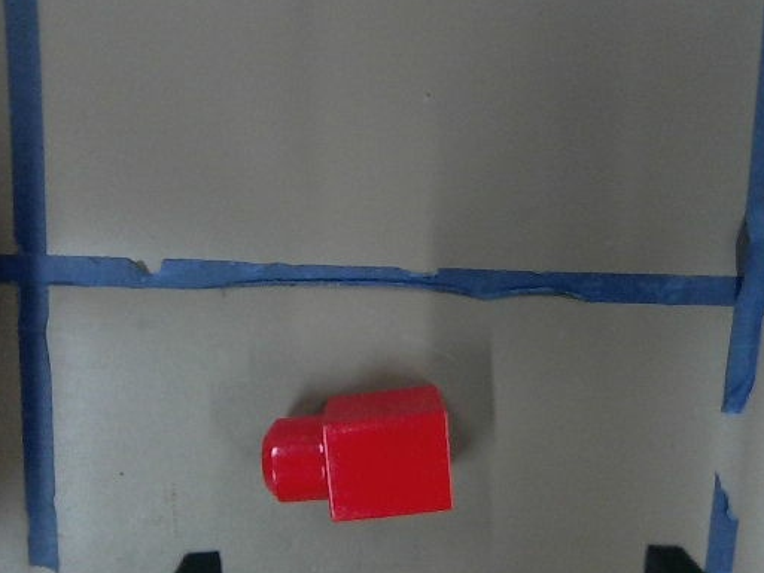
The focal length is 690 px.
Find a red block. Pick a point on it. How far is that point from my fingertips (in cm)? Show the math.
Where the fingertips would meet: at (429, 564), depth ≈ 16.0 cm
Red block: at (373, 456), depth ≈ 20.3 cm
Forward = object depth - fingertip depth = 20.3 - 16.0 = 4.3 cm
Right of the fingertips ≈ -1.3 cm
Down from the fingertips ≈ -1.6 cm
Straight-line distance = √(forward² + right² + down²) = √(4.3² + (-1.3)² + (-1.6)²) = 4.8 cm
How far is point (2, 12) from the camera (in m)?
0.209
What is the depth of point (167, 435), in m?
0.233
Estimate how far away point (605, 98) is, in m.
0.220
